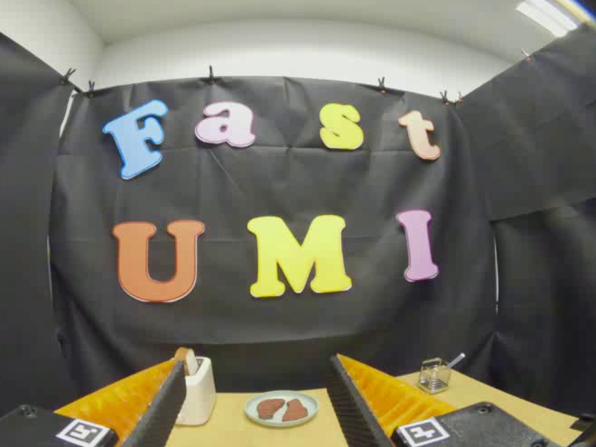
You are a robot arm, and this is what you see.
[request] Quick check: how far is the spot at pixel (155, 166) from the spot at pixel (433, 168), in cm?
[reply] Straight line: 111.1 centimetres.
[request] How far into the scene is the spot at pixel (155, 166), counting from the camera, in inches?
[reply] 38.0 inches from the camera.
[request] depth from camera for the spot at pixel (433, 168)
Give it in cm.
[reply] Roughly 116.9 centimetres.
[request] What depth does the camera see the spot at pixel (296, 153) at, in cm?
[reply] About 107.3 centimetres.
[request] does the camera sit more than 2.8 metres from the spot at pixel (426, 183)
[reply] No
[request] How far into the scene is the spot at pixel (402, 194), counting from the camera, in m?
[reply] Somewhere near 1.109 metres.
